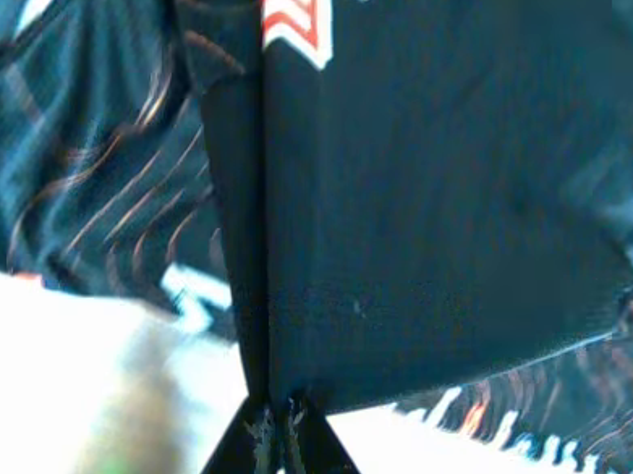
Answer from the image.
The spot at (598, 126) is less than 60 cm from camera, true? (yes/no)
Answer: yes
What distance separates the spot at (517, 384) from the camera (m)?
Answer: 0.318 m
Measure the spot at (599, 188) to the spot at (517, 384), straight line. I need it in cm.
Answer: 12.7 cm
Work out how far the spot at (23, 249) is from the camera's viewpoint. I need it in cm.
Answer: 17.9 cm
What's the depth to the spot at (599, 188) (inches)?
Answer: 10.0 in
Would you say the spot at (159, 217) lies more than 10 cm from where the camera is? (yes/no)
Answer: yes
